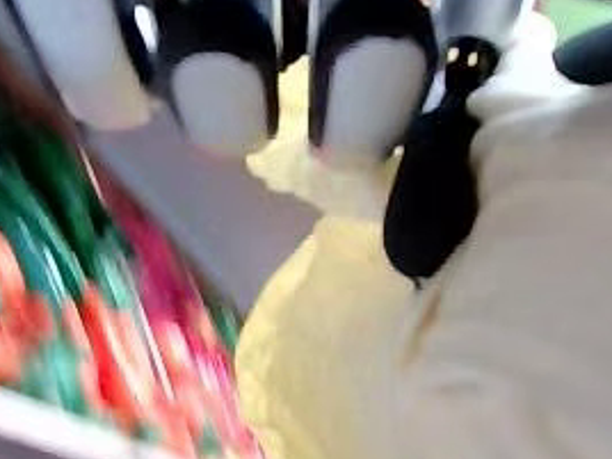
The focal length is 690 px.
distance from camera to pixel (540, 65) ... 5.2in
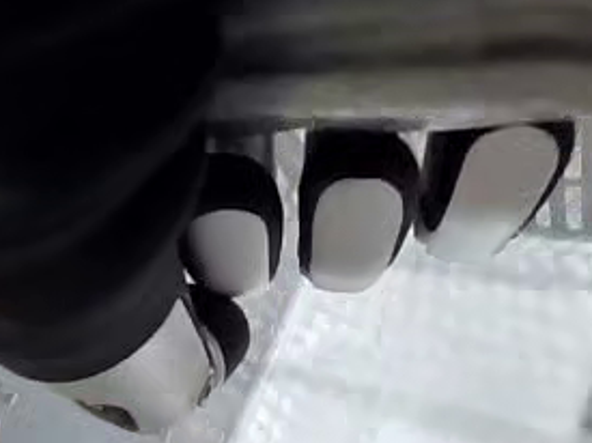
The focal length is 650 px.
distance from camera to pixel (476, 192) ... 3.8in
